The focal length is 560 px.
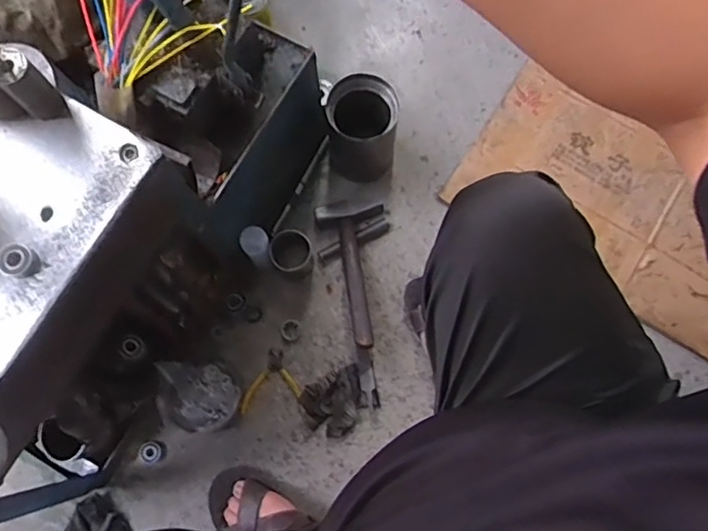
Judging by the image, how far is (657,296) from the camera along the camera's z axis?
948 millimetres

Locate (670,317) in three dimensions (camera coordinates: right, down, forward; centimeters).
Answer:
(53.7, 8.7, 94.2)

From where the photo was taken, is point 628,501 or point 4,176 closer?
point 628,501

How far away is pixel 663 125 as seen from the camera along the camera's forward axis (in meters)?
0.337

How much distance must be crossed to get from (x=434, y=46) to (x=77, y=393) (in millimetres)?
902

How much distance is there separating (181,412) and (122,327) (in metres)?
0.170

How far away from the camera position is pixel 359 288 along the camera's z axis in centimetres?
94.1

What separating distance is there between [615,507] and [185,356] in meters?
0.771

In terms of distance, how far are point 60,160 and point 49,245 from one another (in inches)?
3.67

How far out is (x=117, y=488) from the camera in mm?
919

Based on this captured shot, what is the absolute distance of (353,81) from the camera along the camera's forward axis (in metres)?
0.923

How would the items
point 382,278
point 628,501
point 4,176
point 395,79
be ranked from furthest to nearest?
point 395,79 → point 382,278 → point 4,176 → point 628,501

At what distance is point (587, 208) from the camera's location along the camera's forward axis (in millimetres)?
1024

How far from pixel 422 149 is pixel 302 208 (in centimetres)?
25.7

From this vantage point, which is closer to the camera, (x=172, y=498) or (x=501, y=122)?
(x=172, y=498)

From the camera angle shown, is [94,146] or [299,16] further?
[299,16]

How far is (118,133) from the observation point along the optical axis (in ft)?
1.944

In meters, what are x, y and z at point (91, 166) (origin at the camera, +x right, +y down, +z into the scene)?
(-0.276, -0.104, 0.584)

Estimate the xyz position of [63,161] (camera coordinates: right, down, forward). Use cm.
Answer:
(-30.6, -10.9, 58.5)

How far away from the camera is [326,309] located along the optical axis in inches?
39.05

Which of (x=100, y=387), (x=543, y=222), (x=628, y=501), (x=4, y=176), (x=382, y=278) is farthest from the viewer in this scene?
(x=382, y=278)

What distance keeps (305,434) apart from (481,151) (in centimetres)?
60.4

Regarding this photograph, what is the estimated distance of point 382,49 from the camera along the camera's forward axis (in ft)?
3.694
